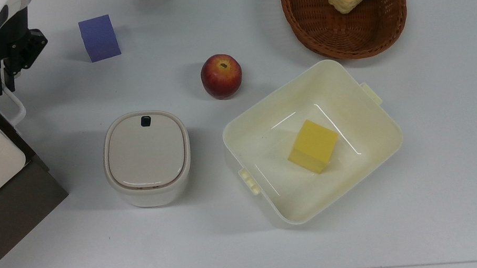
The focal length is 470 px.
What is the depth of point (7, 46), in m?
0.662
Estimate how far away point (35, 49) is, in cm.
69.9
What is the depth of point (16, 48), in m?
0.665
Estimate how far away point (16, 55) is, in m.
0.679
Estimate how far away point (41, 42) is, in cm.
69.7
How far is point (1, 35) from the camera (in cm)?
61.2
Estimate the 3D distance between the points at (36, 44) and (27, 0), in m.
0.113
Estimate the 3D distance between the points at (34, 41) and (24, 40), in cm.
2.4
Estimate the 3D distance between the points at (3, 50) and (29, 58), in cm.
4.6
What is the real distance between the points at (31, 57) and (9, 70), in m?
0.038
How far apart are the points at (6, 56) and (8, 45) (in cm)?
2.1
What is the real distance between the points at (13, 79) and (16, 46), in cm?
7.6
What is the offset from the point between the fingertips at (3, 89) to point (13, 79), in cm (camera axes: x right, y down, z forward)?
2.2, -1.5, -1.7
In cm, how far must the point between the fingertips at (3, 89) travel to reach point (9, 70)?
4.6
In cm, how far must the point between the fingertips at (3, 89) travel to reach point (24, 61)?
6.5
